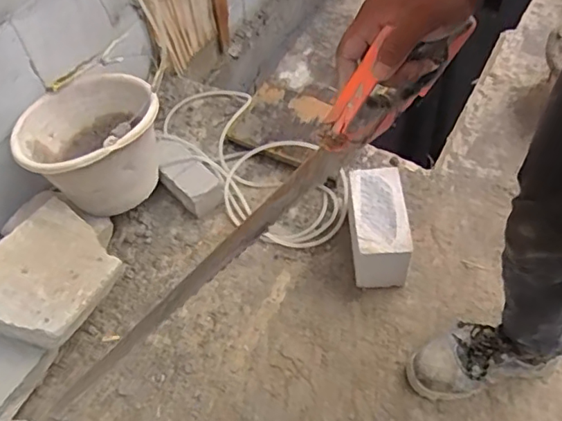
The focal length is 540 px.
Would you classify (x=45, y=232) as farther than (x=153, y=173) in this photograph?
No

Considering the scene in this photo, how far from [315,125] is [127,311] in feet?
2.068

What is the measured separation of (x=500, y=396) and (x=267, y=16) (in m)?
1.557

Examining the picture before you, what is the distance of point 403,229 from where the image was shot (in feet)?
3.410

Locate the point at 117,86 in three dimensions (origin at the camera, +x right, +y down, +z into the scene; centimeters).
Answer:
(-37.2, -28.3, 122.2)

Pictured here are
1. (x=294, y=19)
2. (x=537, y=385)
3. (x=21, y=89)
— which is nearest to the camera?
(x=537, y=385)

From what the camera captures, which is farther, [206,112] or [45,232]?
[206,112]

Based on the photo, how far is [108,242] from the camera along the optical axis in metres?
1.197

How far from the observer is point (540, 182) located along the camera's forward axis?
567 mm

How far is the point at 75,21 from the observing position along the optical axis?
118.5 centimetres

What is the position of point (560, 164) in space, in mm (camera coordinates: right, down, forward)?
(273, -45, 532)

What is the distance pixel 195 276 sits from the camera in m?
0.525

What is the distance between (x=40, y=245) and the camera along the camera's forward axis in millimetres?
1016

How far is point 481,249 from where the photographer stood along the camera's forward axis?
1173 mm

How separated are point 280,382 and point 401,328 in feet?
0.872

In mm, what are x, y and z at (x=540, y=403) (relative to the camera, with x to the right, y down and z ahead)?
(477, 355, 994)

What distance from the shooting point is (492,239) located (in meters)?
1.185

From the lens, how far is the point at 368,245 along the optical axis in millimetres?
1039

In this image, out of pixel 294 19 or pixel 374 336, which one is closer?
pixel 374 336

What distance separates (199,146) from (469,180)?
68.3 cm

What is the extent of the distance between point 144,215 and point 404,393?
69.3 centimetres

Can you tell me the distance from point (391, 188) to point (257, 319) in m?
0.386

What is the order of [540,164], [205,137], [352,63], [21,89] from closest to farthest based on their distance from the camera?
[352,63] → [540,164] → [21,89] → [205,137]
